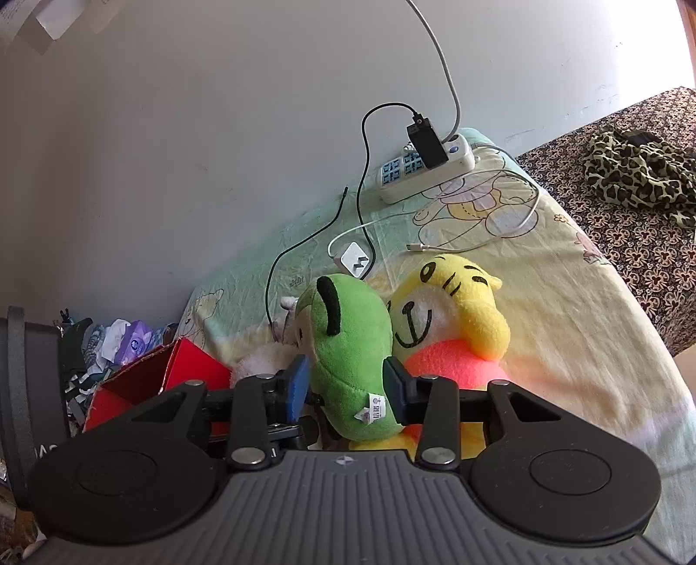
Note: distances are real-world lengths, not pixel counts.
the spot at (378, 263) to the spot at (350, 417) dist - 273 mm
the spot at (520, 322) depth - 259 mm
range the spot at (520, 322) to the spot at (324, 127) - 490 mm
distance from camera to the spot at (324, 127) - 564 mm
